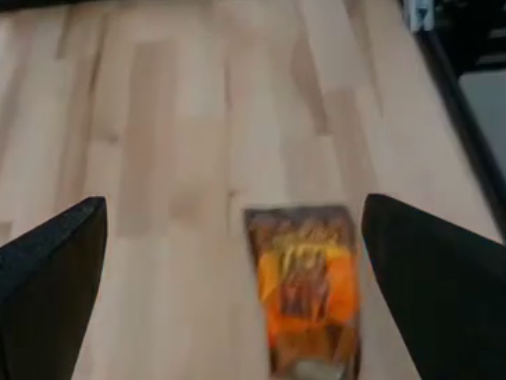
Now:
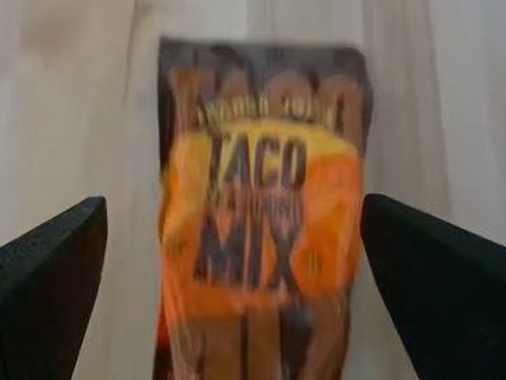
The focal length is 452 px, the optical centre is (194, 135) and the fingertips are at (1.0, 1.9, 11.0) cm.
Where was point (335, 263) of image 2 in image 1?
[348, 304]
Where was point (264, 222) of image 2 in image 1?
[310, 290]
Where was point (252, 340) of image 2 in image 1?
[313, 339]
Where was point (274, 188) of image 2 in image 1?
[313, 274]
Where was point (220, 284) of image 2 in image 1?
[293, 319]
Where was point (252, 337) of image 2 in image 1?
[313, 337]
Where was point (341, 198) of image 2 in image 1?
[346, 275]
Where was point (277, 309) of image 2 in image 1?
[323, 326]
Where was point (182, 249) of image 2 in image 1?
[272, 303]
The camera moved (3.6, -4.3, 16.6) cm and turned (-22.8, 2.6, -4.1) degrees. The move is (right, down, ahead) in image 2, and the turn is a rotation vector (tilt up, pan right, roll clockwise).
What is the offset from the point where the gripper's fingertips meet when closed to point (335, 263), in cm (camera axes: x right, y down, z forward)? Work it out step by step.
Match in image 1: (348, 304)
Lens distortion: small
Corrected for the turn = (348, 304) rotated by (22.8, -2.6, 4.1) degrees = (311, 125)
Disparity in y = 125 − 263 = -138 px
Pixels from centre = 125 − 135 = -10 px
Depth = (focal length × move down − pixels from centre × move ahead) ÷ disparity = (452 × (-4.3) − (-10) × 16.6) ÷ (-138) = (-1943.6 − (-166)) ÷ (-138) = -1777.6 ÷ (-138) = 12.9 cm
Right of the camera = (x − centre x) × depth ÷ focal length = (335 − 194) × 12.9 ÷ 452 = 4.0 cm
Down from the camera = (y − centre y) × depth ÷ focal length = (263 − 135) × 12.9 ÷ 452 = 3.7 cm
From the fingertips = (right, down, depth) − fingertips = (4.0, 3.7, 12.9) − (1.0, 1.9, 11.0) = (3.0, 1.8, 1.9) cm
Between the fingers? no
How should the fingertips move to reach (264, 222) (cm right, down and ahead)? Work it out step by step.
Match in image 1: (310, 290)
Lens distortion: small
Corrected for the turn = (310, 290) rotated by (22.8, -2.6, 4.1) degrees = (278, 111)
Disparity in y = 111 − 222 = -111 px
Pixels from centre = 111 − 135 = -24 px
Depth = (focal length × move down − pixels from centre × move ahead) ÷ disparity = (452 × (-4.3) − (-24) × 16.6) ÷ (-111) = (-1943.6 − (-398.4)) ÷ (-111) = -1545.2 ÷ (-111) = 13.9 cm
Right of the camera = (x − centre x) × depth ÷ focal length = (264 − 194) × 13.9 ÷ 452 = 2.2 cm
Down from the camera = (y − centre y) × depth ÷ focal length = (222 − 135) × 13.9 ÷ 452 = 2.7 cm
From the fingertips = (right, down, depth) − fingertips = (2.2, 2.7, 13.9) − (1.0, 1.9, 11.0) = (1.2, 0.8, 2.9) cm
Between the fingers? no
